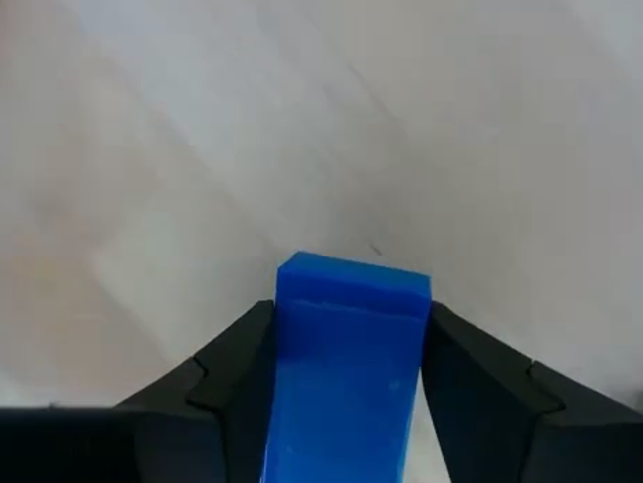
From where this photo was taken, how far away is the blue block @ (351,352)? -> Somewhere near 3.9 inches.
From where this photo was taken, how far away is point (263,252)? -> Somewhere near 4.9 inches.
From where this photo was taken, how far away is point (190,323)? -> Somewhere near 5.2 inches.
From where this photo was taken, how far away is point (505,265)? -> Somewhere near 4.7 inches.
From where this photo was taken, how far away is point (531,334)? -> Somewhere near 4.7 inches.
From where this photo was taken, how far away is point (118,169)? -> Somewhere near 4.9 inches.
